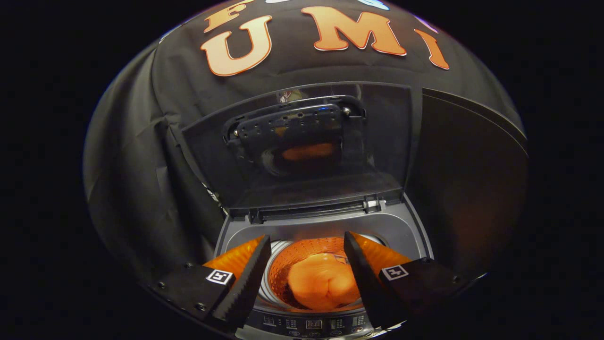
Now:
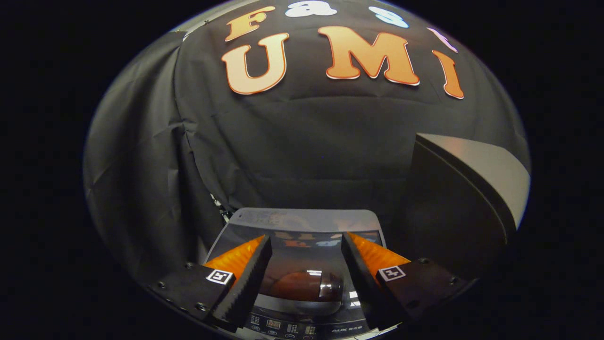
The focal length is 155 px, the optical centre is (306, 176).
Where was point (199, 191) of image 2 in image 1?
[193, 187]
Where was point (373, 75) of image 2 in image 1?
[361, 47]
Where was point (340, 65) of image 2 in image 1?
[328, 39]
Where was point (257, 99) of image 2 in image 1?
[243, 78]
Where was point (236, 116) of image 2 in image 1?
[221, 98]
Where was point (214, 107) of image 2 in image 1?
[197, 94]
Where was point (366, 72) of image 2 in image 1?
[354, 44]
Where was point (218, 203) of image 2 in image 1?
[215, 197]
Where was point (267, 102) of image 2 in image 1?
[254, 80]
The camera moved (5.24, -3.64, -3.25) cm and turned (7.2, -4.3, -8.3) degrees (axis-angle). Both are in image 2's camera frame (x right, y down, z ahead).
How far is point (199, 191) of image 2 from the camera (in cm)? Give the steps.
Same point in image 1: (193, 187)
Lens distortion: too large to triangulate
Depth by eye ≈ 73.5 cm
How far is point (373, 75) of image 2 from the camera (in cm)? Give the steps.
Same point in image 1: (361, 47)
Lens distortion: too large to triangulate
Depth by eye ≈ 39.5 cm
